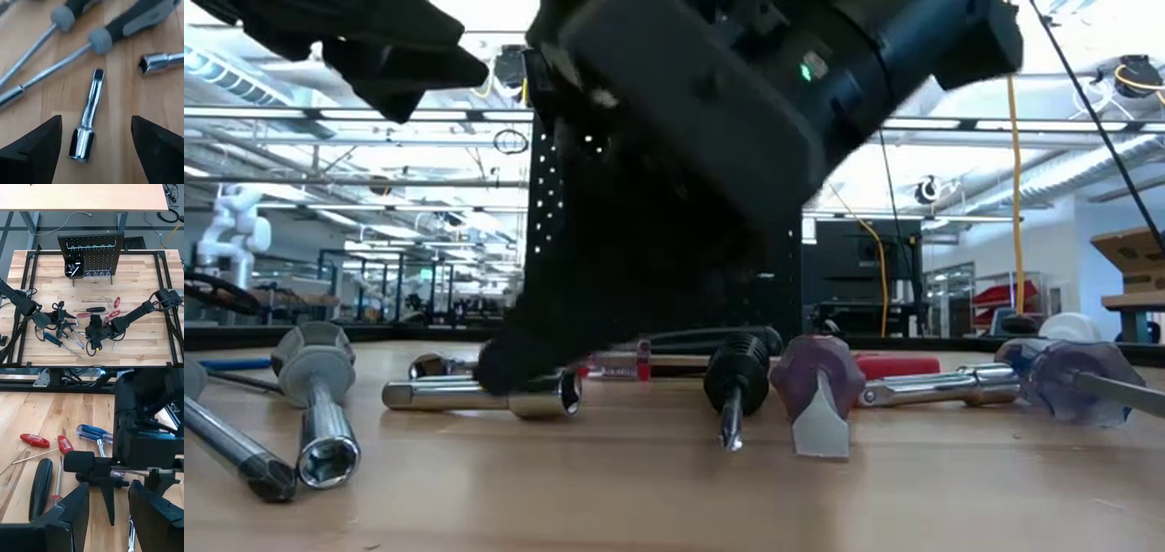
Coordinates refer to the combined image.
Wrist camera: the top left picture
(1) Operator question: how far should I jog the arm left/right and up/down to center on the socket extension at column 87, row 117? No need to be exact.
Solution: Left 7 mm, then up 1 mm
